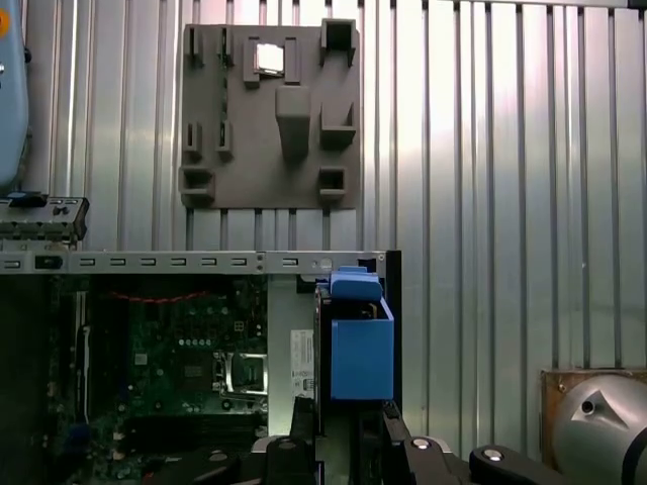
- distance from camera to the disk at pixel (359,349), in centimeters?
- Approximately 12.7 cm.
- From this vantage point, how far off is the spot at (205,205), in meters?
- 0.456 m.
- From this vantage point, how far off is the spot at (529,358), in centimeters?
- 47.3 cm.
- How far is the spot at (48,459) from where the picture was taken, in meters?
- About 0.424 m.
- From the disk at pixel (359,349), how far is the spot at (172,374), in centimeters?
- Looks like 37.3 cm.
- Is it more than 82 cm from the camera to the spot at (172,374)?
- no
